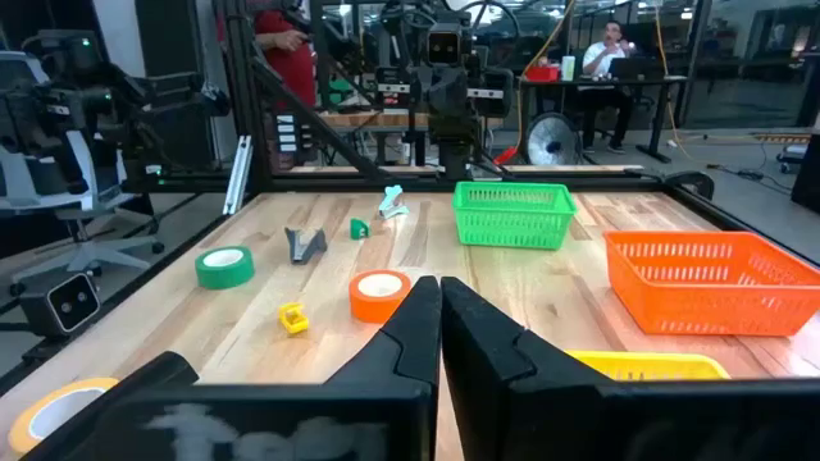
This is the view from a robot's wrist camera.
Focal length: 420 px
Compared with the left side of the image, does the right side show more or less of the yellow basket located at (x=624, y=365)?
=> more
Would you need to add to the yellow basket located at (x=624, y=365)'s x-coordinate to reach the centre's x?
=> no
